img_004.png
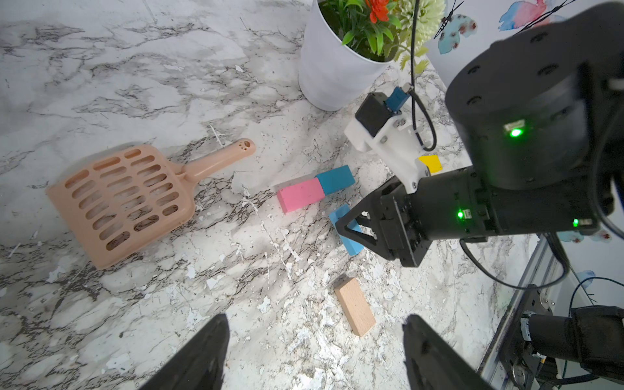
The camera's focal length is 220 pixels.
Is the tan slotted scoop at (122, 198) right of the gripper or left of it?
left
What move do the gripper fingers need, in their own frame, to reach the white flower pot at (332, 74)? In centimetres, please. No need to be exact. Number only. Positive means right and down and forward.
2, -9, 27
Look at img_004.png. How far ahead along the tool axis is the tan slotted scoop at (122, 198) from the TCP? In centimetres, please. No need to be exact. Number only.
12
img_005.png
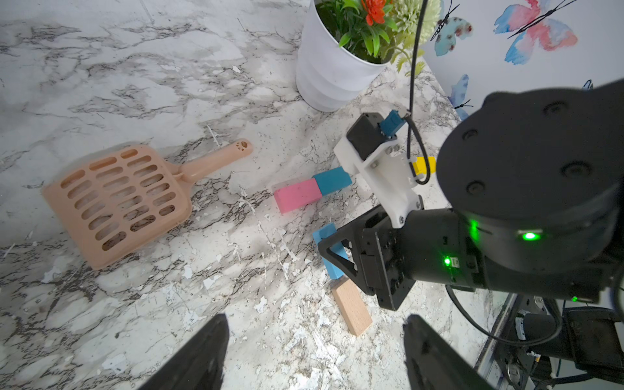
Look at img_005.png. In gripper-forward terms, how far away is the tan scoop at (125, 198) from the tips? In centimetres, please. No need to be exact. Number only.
12
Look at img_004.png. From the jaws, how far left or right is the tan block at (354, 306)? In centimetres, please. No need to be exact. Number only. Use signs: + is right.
5
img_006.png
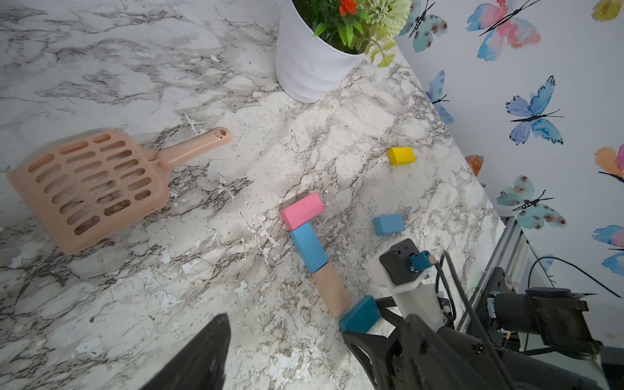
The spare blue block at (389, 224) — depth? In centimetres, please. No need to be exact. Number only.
37
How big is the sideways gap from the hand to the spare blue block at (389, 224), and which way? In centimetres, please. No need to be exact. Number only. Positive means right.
13
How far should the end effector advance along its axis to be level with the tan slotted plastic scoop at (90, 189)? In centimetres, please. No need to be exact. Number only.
12
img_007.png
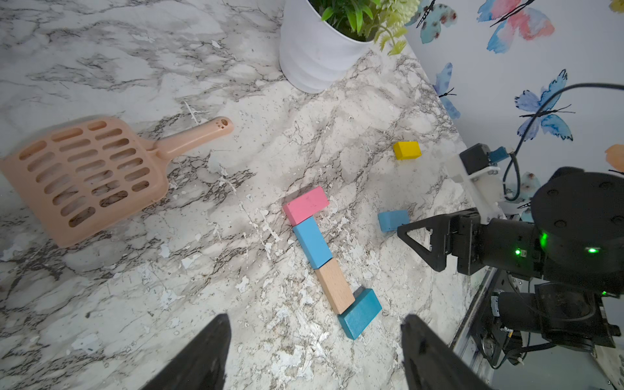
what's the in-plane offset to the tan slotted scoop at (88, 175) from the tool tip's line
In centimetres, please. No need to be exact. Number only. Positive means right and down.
-20, -2
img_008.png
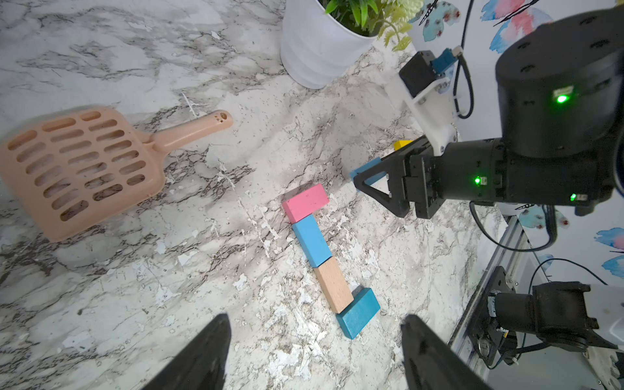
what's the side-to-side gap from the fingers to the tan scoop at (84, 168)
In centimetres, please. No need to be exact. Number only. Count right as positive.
-19
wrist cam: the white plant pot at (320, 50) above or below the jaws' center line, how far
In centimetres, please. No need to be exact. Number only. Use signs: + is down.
-12
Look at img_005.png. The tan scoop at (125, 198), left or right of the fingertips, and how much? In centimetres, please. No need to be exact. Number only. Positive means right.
-18
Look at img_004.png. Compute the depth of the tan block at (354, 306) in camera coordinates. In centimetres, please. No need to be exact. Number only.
27
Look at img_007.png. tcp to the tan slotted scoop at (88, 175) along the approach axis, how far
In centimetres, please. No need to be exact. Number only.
12
